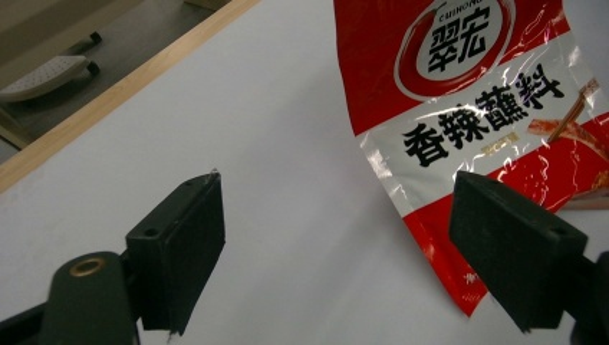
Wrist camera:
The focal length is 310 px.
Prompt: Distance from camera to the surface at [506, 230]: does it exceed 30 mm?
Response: Yep.

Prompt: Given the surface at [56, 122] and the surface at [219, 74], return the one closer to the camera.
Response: surface at [219, 74]

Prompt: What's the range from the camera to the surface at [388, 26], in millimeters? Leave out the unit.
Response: 171

